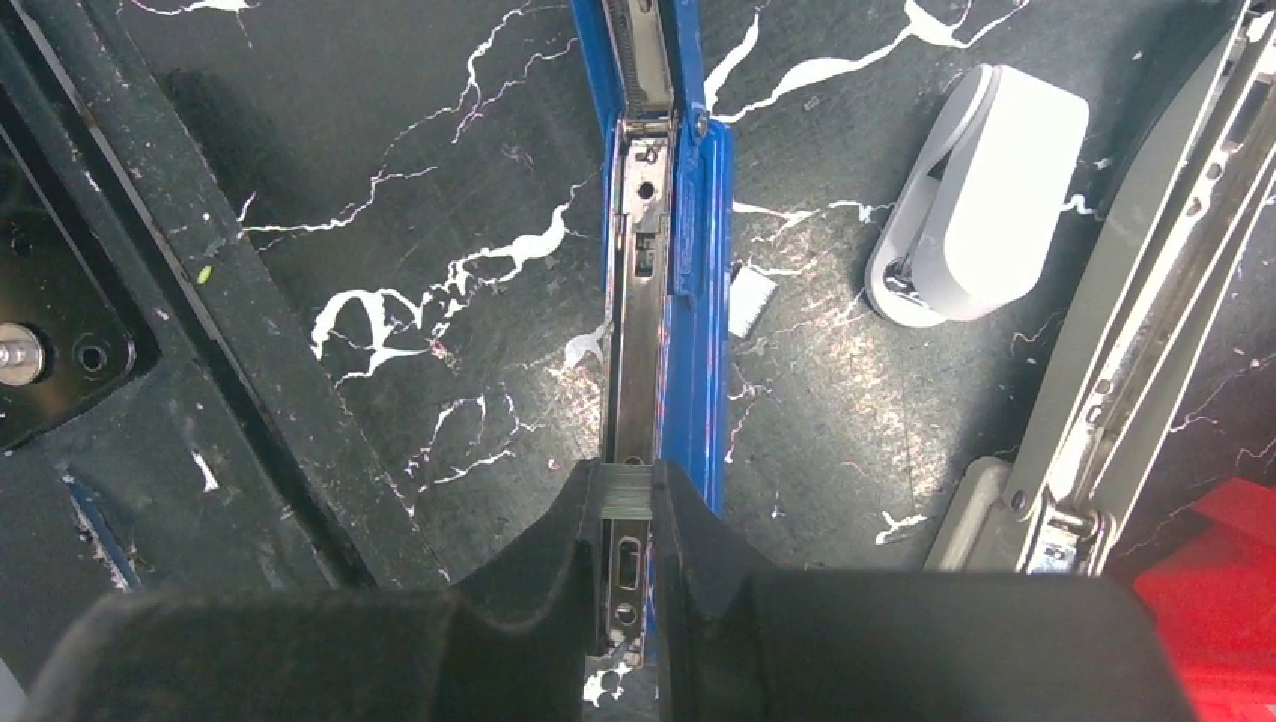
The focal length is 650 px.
The true length of the white staple remover at [980, 197], not its pixel size, is 64 millimeters.
The real-world distance between the white staple remover at [980, 197] and the grey stapler at [1145, 301] is approximately 58 millimeters.
